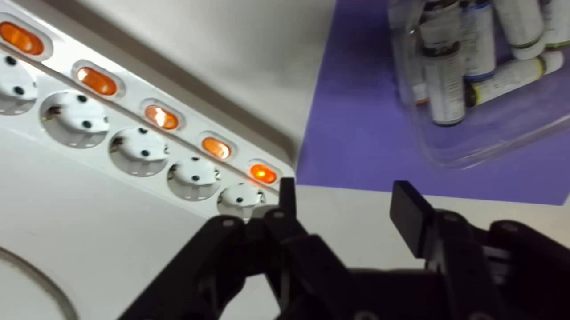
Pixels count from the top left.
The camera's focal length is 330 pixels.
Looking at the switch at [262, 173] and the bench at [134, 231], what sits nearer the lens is the switch.
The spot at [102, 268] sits 31.6cm from the camera.
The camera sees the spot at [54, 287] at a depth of 31.7cm.
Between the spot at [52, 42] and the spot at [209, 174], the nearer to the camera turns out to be the spot at [52, 42].
